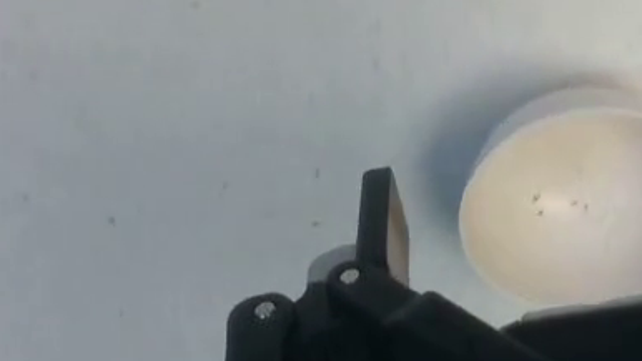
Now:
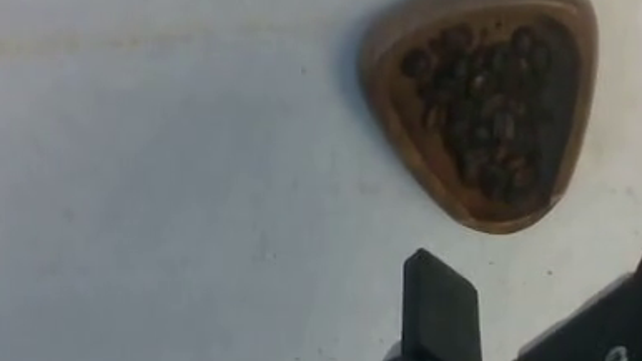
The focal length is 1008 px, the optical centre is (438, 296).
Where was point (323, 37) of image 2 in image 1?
out of view
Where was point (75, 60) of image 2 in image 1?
out of view
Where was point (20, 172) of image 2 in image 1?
out of view
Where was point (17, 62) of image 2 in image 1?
out of view
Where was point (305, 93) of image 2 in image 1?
out of view
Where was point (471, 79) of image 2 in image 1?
out of view
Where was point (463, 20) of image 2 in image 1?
out of view
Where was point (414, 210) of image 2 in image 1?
out of view
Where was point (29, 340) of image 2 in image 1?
out of view
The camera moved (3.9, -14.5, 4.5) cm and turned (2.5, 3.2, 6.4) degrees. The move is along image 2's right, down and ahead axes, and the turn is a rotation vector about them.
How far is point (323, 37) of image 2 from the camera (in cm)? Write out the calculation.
In image 1: out of view, so can't triangulate
Estimated depth: about 32.7 cm
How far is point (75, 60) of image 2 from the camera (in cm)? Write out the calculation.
In image 1: out of view, so can't triangulate
Estimated depth: about 32.3 cm
